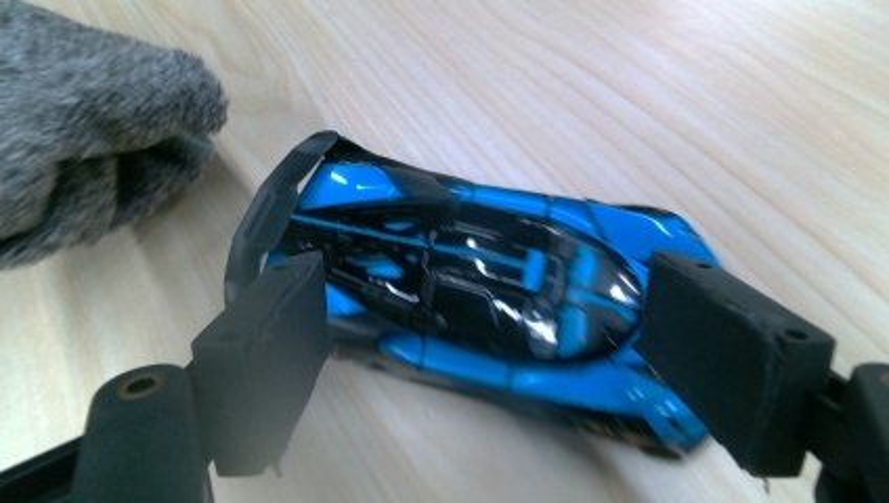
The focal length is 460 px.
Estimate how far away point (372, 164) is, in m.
0.15
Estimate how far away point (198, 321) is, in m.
0.16
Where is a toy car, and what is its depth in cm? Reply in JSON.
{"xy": [489, 277], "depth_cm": 12.5}
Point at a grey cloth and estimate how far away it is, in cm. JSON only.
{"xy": [112, 101], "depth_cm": 13.2}
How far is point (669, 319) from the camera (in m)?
0.09
